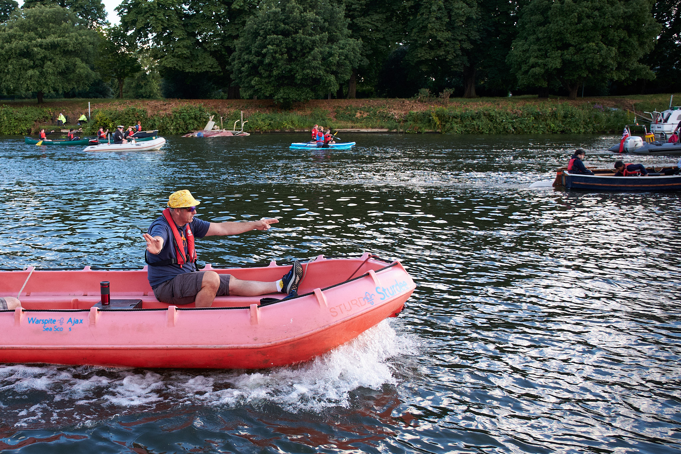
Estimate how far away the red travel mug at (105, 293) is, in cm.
636.3
